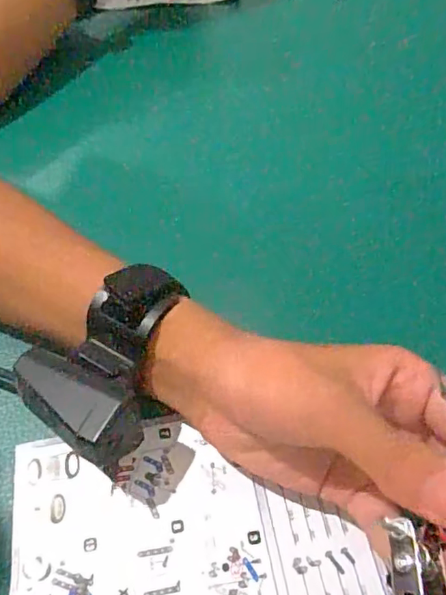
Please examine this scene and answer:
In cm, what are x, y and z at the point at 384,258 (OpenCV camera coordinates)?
(20.0, -4.8, 65.8)

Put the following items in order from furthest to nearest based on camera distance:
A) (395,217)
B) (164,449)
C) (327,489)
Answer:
(395,217), (164,449), (327,489)

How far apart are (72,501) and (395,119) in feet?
1.746

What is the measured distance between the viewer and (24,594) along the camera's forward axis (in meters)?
0.234

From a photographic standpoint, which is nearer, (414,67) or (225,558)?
(225,558)

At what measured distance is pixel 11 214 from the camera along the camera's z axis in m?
0.305

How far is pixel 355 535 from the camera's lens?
0.247 m

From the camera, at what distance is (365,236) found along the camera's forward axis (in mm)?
665

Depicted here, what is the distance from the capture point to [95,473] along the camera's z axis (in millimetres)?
266

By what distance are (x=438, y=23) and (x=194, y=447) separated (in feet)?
1.671

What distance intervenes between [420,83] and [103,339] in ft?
1.594

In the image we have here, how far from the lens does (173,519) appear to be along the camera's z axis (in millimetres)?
252

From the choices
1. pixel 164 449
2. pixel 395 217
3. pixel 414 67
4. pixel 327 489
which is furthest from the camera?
pixel 395 217

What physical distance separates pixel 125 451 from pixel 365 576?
129 millimetres

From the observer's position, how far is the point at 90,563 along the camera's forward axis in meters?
0.241

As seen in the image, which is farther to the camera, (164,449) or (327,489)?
(164,449)

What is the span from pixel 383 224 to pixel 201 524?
1.628ft

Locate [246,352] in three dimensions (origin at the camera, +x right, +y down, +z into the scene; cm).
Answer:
(1.0, 2.4, 23.2)

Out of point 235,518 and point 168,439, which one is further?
point 168,439

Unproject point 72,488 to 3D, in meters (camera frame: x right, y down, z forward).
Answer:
(-0.075, 0.096, 0.261)

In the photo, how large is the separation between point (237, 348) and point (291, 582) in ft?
0.356

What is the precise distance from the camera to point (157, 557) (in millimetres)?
243

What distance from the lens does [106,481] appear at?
0.263 m
